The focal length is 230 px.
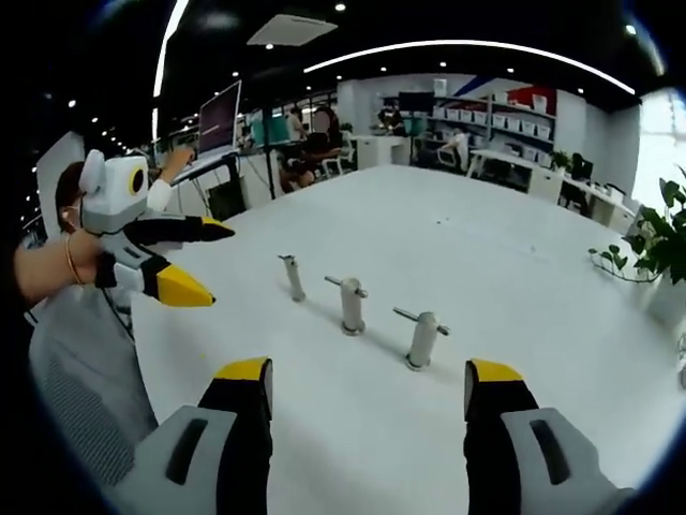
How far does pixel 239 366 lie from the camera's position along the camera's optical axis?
8.7 centimetres

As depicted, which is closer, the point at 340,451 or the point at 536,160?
the point at 340,451

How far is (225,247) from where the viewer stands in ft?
1.358

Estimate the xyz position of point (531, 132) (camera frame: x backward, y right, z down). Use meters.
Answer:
(-2.981, 3.475, -2.592)

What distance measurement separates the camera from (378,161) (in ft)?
10.456

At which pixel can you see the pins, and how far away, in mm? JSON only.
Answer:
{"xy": [353, 306], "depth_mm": 217}

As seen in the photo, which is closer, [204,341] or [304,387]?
[304,387]

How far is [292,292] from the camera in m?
0.280

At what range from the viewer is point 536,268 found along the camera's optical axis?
0.322m

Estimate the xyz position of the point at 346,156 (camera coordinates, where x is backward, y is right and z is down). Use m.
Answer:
(-3.410, -0.172, -1.716)

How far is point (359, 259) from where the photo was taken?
36.3 cm

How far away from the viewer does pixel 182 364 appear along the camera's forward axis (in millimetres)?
187

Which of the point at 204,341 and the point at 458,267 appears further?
the point at 458,267

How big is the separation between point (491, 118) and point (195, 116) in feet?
20.855

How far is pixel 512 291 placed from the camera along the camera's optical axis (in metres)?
0.280

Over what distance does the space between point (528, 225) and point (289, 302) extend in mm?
594

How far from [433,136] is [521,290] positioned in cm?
527.3

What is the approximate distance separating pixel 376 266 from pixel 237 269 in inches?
9.13
